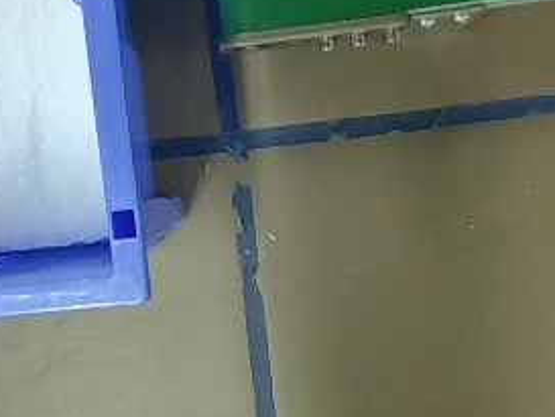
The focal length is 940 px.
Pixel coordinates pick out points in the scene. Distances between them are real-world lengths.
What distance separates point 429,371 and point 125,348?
0.158 meters

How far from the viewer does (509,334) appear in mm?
481

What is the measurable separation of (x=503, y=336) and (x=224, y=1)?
8.65 inches

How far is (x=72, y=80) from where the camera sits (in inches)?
17.54

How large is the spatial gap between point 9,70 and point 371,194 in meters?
0.185

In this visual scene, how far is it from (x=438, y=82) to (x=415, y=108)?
0.017 meters

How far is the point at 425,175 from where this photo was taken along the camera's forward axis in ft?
1.570

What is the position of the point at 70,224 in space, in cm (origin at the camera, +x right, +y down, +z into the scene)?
(-9.8, 0.8, 44.8)

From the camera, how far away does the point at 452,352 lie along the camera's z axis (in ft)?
1.580

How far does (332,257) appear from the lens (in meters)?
0.480

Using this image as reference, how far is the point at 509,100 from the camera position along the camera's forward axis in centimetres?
47.7

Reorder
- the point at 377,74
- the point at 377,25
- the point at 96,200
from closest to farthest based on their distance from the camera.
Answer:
the point at 377,25
the point at 96,200
the point at 377,74

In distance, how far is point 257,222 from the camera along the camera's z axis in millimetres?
480

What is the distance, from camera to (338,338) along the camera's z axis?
482 millimetres

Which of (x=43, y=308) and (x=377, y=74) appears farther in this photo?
(x=377, y=74)

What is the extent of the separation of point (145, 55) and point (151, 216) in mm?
114

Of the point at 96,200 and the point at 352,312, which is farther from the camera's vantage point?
the point at 352,312

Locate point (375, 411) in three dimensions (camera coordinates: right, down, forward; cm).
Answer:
(5.1, 10.5, 48.3)

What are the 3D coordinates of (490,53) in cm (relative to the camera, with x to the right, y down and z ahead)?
(10.7, -7.7, 47.6)

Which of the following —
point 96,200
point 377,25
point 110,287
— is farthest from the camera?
point 96,200

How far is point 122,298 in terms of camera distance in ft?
1.117

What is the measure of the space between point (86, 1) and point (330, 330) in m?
0.218

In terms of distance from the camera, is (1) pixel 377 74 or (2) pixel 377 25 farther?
(1) pixel 377 74
